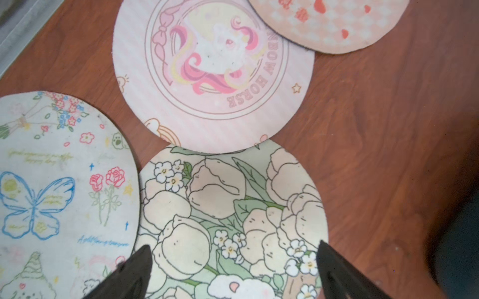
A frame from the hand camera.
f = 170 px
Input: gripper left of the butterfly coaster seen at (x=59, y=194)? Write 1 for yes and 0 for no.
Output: 0
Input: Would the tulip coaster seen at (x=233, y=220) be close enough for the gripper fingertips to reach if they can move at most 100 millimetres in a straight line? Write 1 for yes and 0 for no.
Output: 1
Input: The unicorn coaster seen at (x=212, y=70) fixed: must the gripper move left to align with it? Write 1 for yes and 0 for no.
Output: 1
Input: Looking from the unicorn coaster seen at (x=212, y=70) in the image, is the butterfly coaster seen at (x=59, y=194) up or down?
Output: down
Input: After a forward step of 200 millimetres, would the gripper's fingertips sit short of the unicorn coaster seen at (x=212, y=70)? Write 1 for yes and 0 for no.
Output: 0
